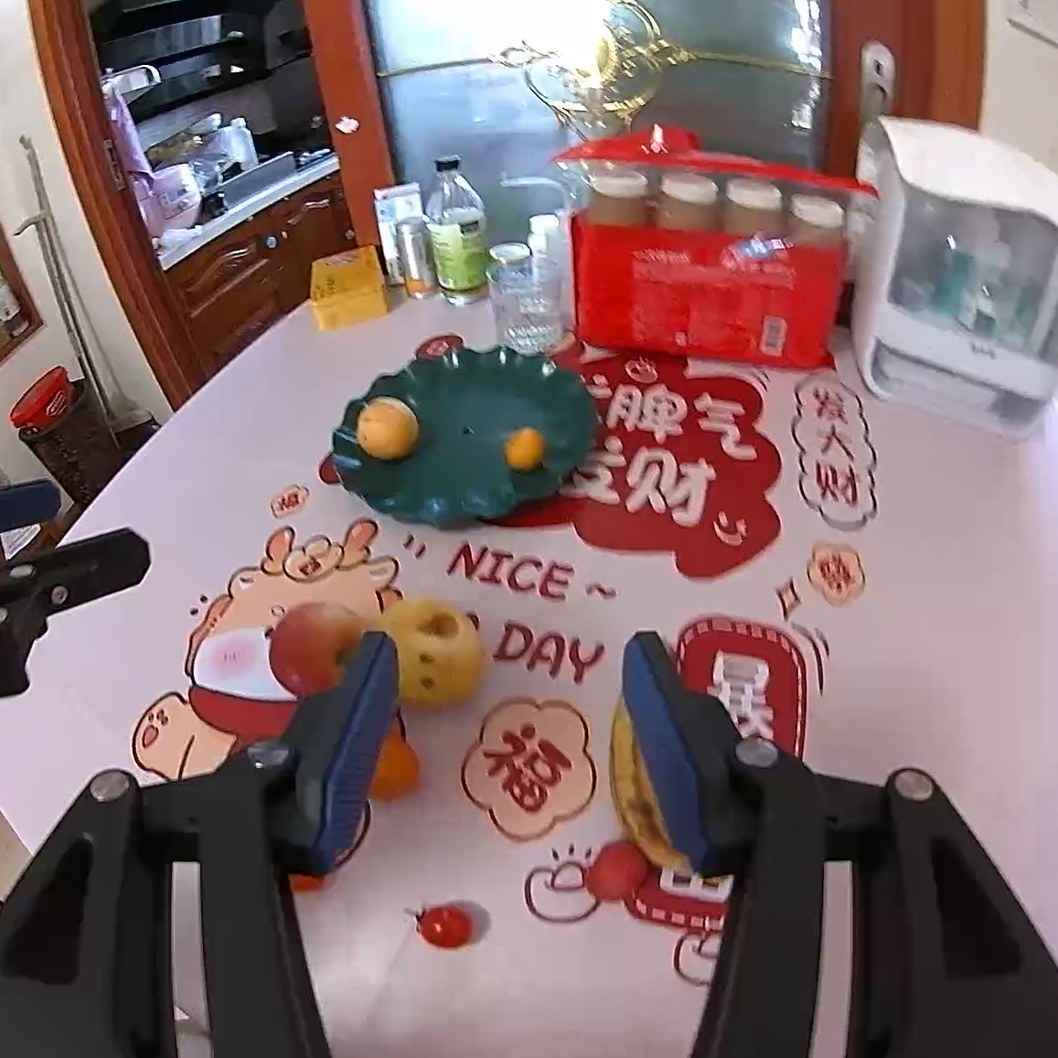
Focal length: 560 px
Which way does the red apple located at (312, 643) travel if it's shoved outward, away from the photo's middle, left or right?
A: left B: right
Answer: A
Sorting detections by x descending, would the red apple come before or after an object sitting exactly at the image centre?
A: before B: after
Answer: B
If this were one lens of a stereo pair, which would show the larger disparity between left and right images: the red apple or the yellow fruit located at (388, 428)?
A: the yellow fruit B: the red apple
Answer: B
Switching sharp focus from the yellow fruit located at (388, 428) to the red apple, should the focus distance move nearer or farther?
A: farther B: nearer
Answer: B
